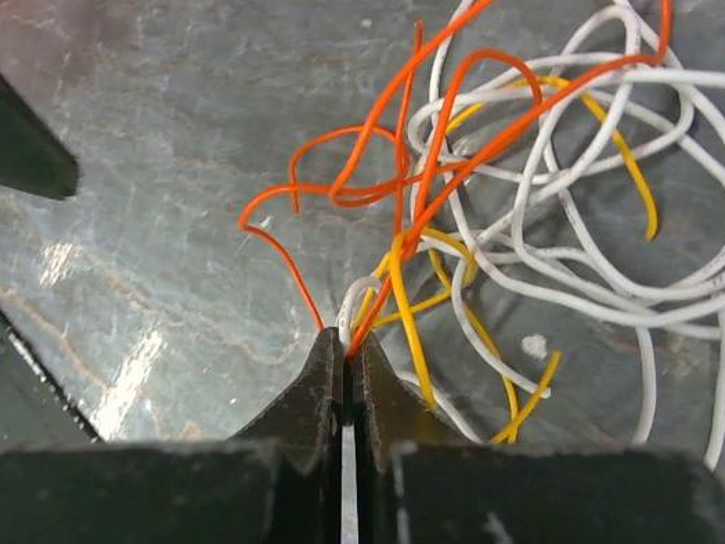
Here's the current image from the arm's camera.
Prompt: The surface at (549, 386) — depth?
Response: 0.151 m

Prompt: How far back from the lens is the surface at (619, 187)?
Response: 0.143 m

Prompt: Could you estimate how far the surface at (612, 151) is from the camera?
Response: 0.143 m

